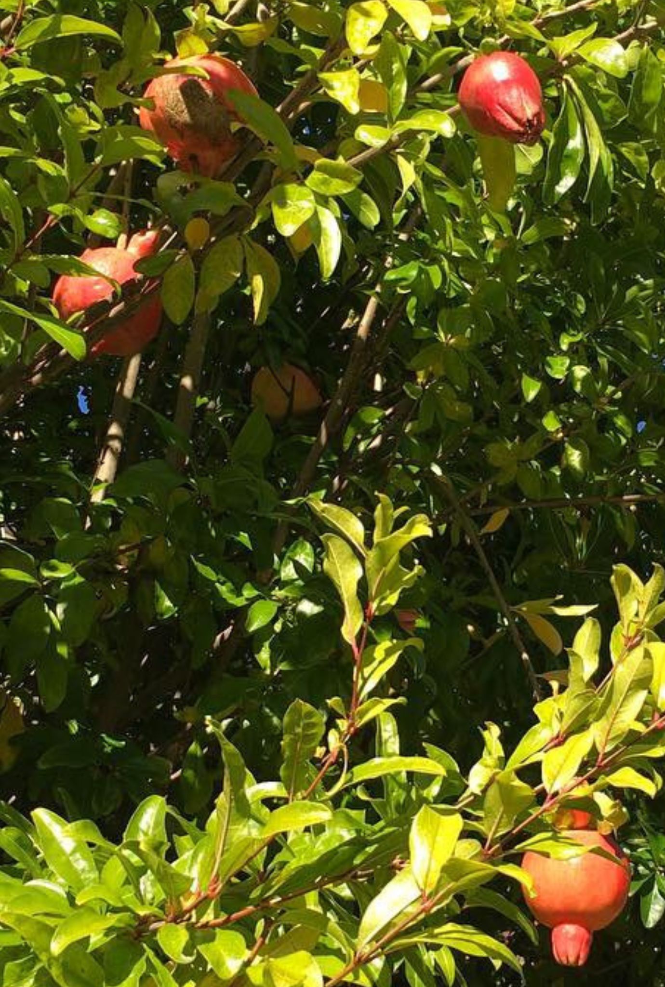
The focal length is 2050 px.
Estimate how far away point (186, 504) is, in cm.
152.4
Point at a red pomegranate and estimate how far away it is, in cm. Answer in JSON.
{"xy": [577, 893], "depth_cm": 142.8}
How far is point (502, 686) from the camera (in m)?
1.870
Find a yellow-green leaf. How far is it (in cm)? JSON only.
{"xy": [261, 278], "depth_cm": 134.6}
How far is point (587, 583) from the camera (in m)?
1.886
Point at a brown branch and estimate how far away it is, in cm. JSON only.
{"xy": [491, 580], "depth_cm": 165.0}
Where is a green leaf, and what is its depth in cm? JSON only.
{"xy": [564, 153], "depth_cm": 138.4}
